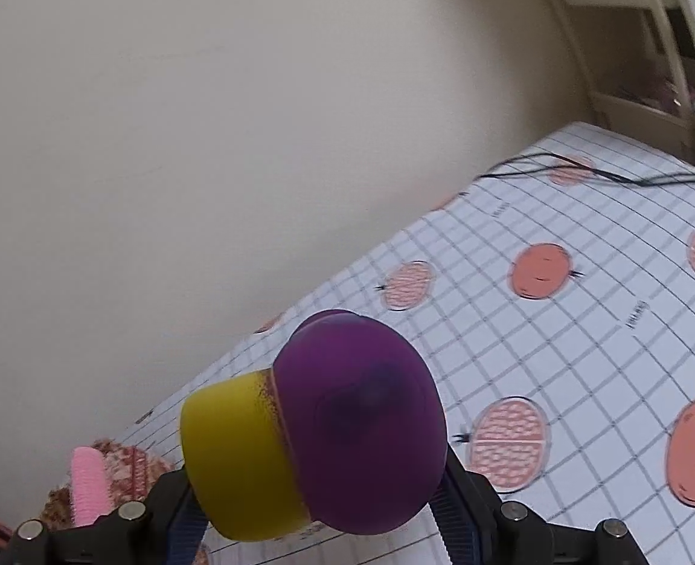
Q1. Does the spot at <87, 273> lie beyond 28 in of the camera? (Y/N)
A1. N

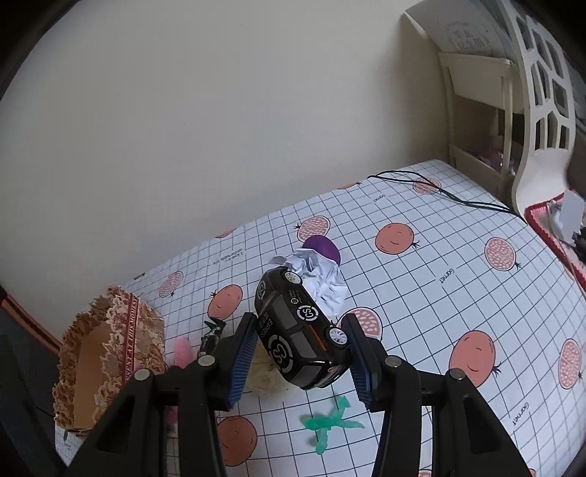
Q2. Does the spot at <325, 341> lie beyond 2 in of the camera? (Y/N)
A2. Y

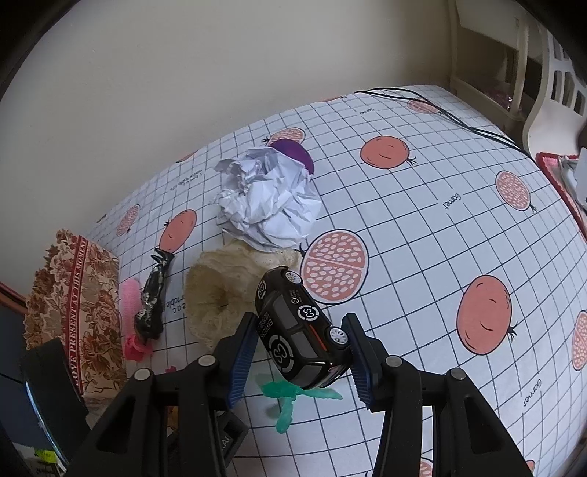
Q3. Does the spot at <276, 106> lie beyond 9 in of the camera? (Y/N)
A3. Y

